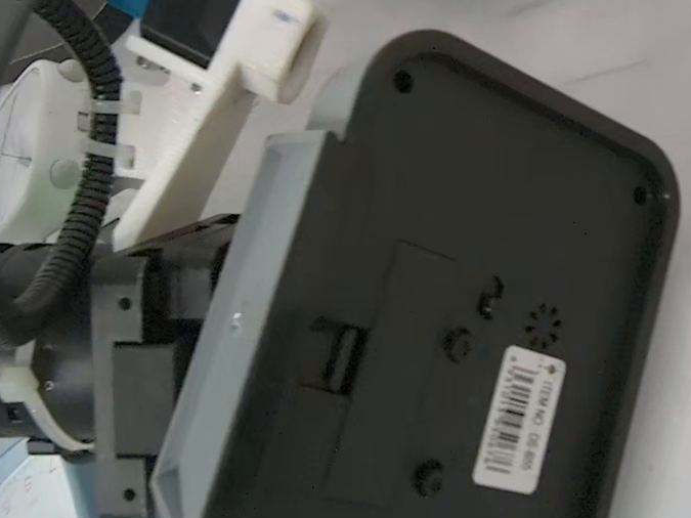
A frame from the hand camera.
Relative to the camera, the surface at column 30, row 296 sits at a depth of 19 cm.
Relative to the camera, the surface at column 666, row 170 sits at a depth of 17 cm.
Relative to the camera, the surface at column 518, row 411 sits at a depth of 17 cm.
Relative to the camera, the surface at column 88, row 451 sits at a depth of 22 cm.
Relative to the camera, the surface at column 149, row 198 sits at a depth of 20 cm.
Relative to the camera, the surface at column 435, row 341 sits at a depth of 16 cm.
